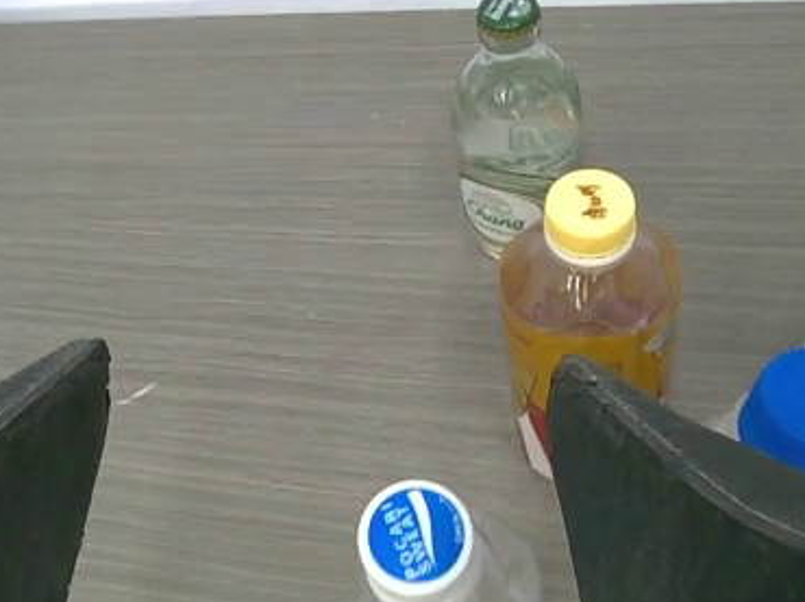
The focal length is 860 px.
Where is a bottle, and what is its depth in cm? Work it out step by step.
Position in the image: (516, 114)
Edges: (453, 123), (581, 123)
Size in the image = 581 − 453 = 128 px
Actual size ≈ 6.1 cm
Distance = focal length × actual size ÷ size in the image = 860 × 6.1 ÷ 128 = 41.0 cm
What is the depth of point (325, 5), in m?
0.658
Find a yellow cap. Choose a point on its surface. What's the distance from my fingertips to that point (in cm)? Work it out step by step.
Where the fingertips would meet: at (322, 369), depth ≈ 14.9 cm
Yellow cap: at (588, 211), depth ≈ 28.4 cm
Ahead = object depth − fingertip depth = 28.4 − 14.9 = 13.5 cm
Right of the fingertips ≈ 8.6 cm
Down from the fingertips ≈ -3.6 cm
Total distance = √(ahead² + right² + down²) = √(13.5² + 8.6² + (-3.6)²) = 16.4 cm
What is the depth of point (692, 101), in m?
0.529
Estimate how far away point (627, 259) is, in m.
0.298
